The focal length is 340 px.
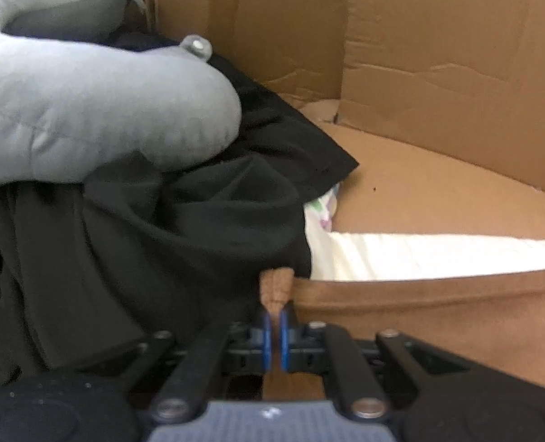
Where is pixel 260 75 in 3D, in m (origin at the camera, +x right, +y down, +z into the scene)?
(-0.015, -0.176, 0.377)

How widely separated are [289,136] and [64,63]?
8.21 inches

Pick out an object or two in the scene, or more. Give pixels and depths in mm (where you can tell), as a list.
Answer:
- tan suede-like garment [477,332]
- cardboard wall [455,62]: 270 mm
- grey neck pillow [62,115]: 129 mm

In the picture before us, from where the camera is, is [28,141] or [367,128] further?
[367,128]

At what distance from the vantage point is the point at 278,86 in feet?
1.262

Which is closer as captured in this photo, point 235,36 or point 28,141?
point 28,141

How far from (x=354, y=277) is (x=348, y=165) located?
0.130 m

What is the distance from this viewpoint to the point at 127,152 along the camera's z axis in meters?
0.156

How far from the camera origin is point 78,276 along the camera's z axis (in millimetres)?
136

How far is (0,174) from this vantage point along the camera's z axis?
0.138m

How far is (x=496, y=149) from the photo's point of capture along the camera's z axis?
314mm

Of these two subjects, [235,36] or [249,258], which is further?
[235,36]

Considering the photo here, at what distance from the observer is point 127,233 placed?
13.8cm

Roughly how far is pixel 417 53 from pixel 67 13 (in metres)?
0.343

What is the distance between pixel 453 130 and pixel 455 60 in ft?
0.280

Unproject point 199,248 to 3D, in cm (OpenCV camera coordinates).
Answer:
(-3.1, 1.2, 14.0)

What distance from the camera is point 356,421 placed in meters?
0.054

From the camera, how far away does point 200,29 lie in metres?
0.317
